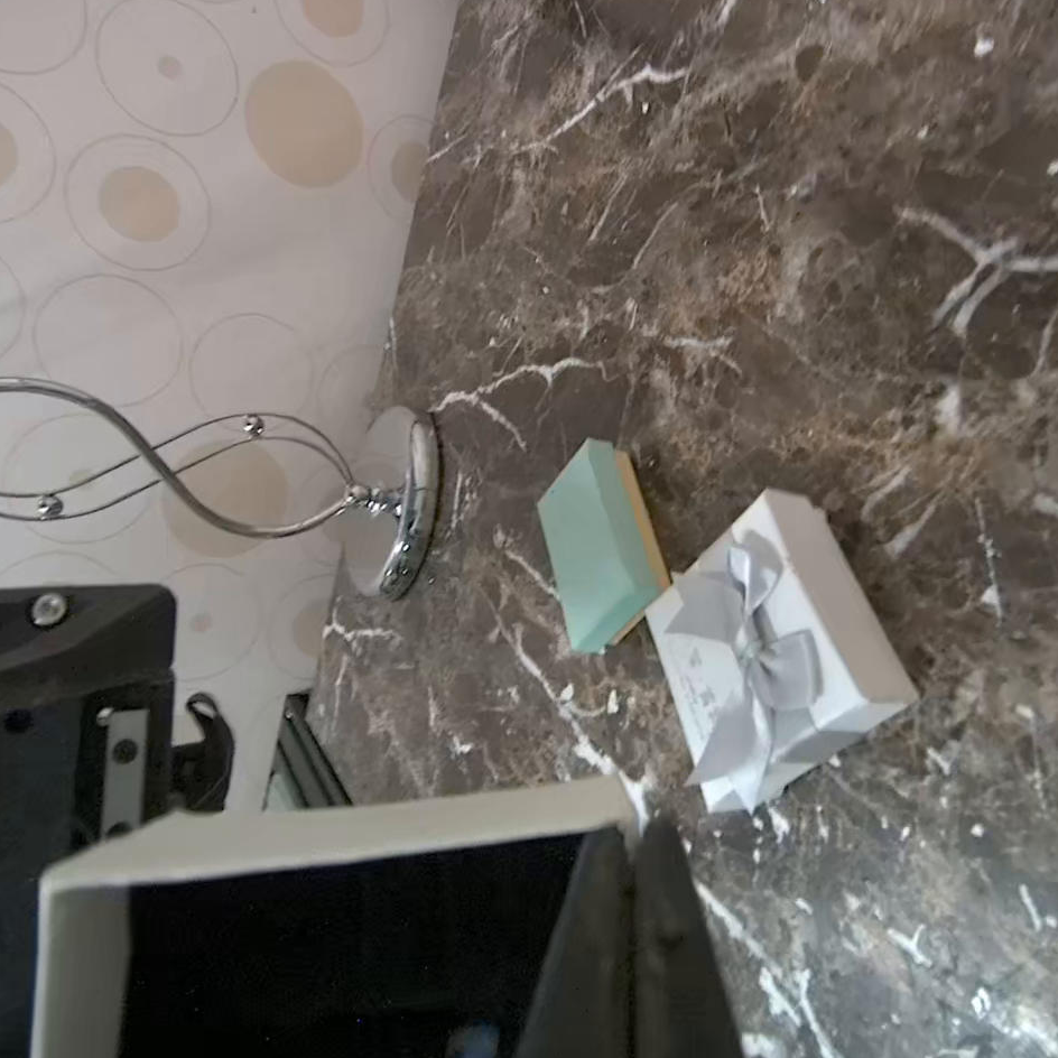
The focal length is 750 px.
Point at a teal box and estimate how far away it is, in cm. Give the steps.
Location: (601, 538)
Opposite edges: (576, 453), (625, 631)
Apparent size = √((625 − 576)² + (631 − 453)²) = 185 px
Actual size ≈ 8.3 cm
Distance from the camera = focal length × actual size ÷ apparent size = 750 × 8.3 ÷ 185 = 33.6 cm
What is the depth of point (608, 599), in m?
0.33
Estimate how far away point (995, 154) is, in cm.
25.6
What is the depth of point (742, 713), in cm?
24.4
